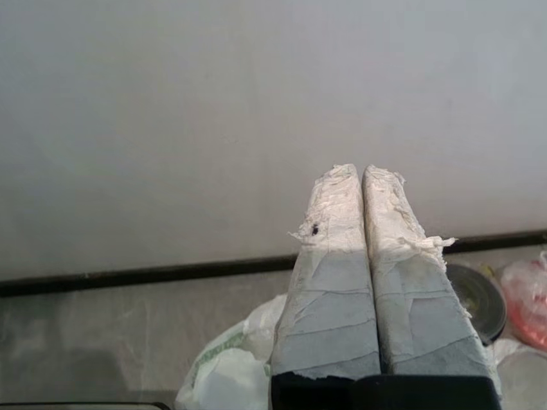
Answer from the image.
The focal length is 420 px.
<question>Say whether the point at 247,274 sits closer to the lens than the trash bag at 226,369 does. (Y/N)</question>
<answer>N</answer>
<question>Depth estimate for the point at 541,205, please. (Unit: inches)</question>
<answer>31 inches</answer>
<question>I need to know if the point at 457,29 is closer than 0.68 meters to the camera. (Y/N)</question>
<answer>Y</answer>
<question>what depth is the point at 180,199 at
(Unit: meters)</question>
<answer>0.76 meters</answer>
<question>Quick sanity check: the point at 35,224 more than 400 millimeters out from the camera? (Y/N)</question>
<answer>Y</answer>
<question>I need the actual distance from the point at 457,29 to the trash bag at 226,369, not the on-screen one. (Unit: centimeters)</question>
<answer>56 centimeters</answer>
